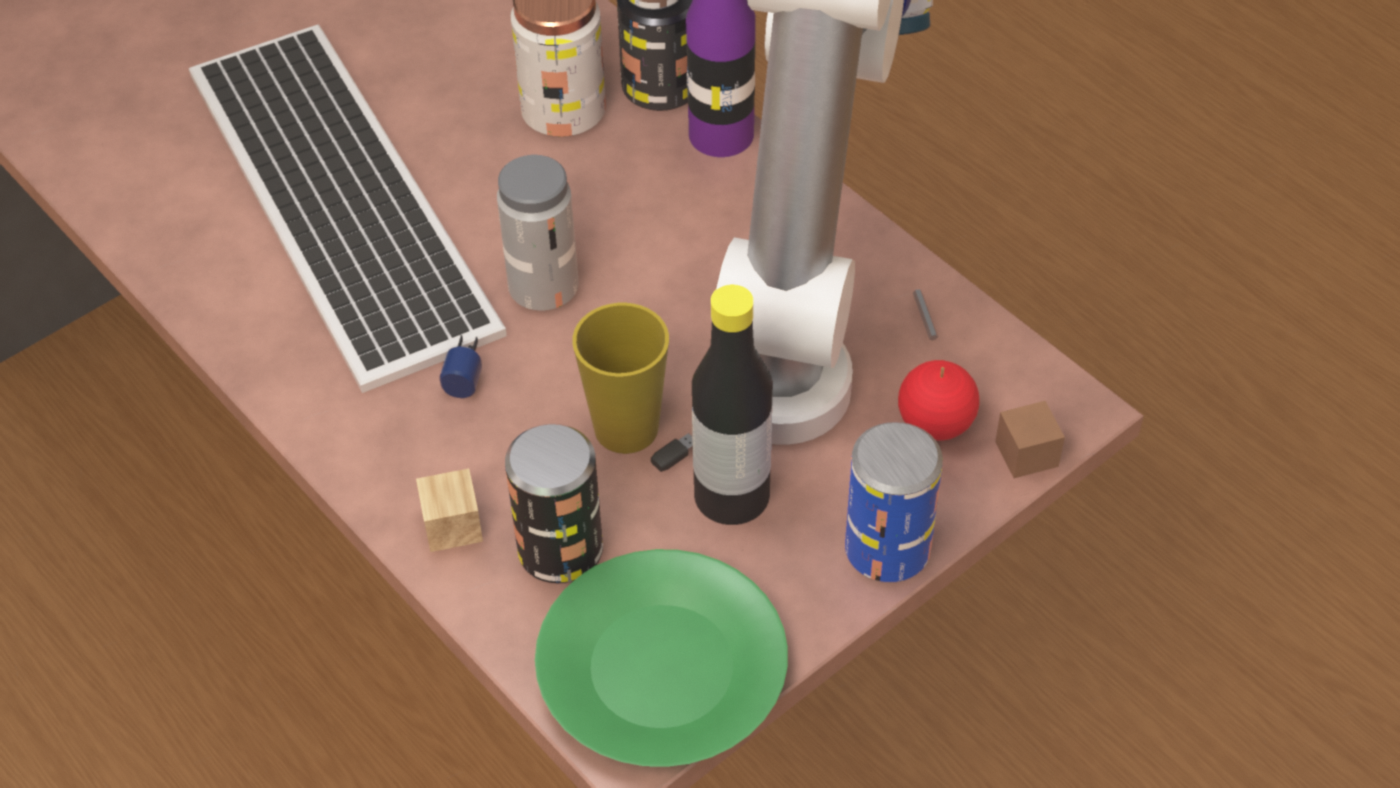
From the surface at [1089, 317] to the can located at [892, 501] it is 1.30 metres.
The block located at [449, 510] appears at a camera distance of 1.55 metres.
Between the can located at [892, 501] and the surface at [1008, 768], the one lying at greater depth is the surface at [1008, 768].
Comparing the surface at [429, 674] and the plate located at [661, 657], the more distant object is the surface at [429, 674].
Judging by eye, the surface at [563, 665] is 1.50 metres from the camera.
The depth of the surface at [599, 54] is 1.81 metres.
Looking through the camera, the surface at [553, 582] is about 1.55 metres away.
The surface at [606, 379] lies at roughly 1.55 metres from the camera.
